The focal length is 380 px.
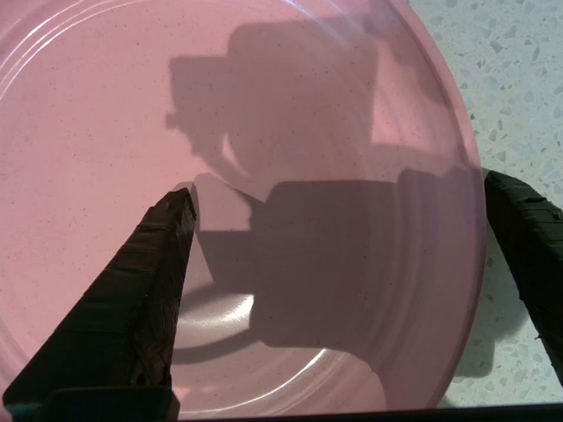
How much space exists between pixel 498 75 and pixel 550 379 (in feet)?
0.349

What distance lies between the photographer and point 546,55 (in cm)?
11.8

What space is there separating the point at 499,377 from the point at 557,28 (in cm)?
12.0

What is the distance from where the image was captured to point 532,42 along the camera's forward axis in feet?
0.388

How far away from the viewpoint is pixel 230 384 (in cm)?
12.5

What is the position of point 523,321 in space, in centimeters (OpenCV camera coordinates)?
(8.4, 3.8, 12.4)

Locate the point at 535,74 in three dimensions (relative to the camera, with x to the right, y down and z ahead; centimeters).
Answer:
(8.4, -4.5, 11.9)

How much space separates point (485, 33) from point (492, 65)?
0.011 meters

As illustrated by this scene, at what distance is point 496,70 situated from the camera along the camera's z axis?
12.1cm

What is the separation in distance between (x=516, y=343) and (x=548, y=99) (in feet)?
0.276

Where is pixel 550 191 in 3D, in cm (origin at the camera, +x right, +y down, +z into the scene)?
(9.1, -0.7, 12.1)

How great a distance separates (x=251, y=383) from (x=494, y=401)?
0.276ft

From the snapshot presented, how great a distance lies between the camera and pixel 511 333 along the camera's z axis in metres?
0.125

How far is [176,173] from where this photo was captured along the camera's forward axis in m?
0.125

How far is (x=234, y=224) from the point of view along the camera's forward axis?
0.122m

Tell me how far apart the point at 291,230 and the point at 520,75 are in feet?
0.301

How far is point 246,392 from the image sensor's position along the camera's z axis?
123 mm

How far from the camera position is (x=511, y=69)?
0.395ft
